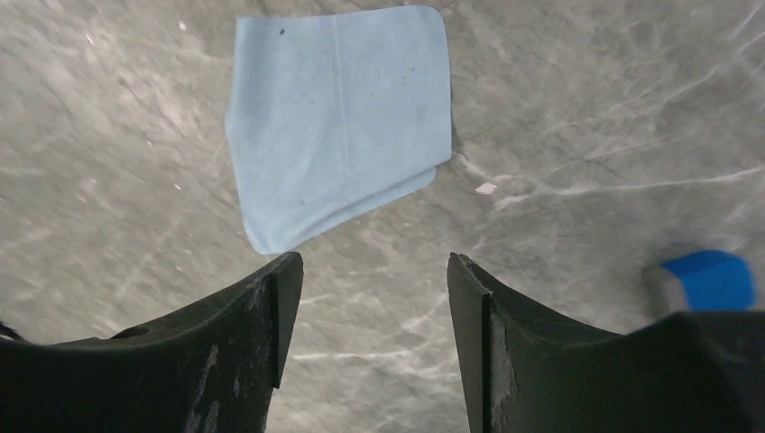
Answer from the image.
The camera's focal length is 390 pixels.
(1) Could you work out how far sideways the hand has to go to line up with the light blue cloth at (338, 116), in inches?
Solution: left by 1.0 in
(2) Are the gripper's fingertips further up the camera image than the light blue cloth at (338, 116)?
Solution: no
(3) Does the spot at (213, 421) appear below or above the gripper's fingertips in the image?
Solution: below
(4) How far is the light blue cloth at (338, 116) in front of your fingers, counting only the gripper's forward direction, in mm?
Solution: 113 mm
